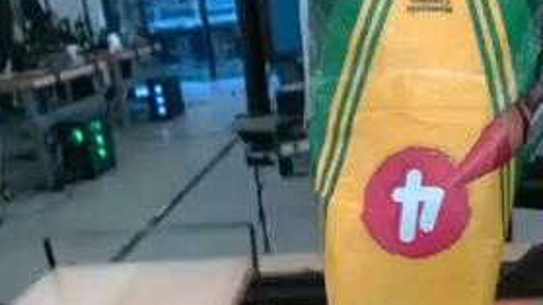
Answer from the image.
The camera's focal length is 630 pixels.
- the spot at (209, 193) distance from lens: 3.97m
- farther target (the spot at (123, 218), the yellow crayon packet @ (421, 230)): The spot at (123, 218)
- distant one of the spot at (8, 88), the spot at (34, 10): The spot at (34, 10)
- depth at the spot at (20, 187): 4.35m
